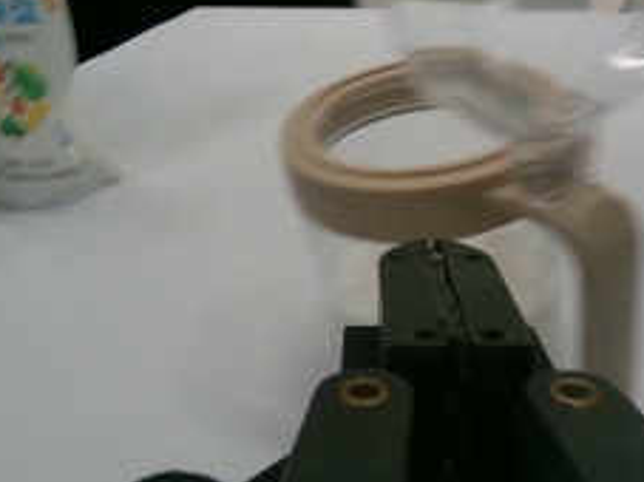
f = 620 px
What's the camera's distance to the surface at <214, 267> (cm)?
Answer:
Maybe 29.5 cm.
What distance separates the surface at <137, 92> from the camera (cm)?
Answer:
It's roughly 49.9 cm from the lens.
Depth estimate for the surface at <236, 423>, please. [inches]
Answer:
It's 8.6 in away.
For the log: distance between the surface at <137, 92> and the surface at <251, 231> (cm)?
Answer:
Straight line: 24.1 cm.
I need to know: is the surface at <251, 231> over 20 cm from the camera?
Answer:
yep
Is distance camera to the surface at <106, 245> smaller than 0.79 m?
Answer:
yep
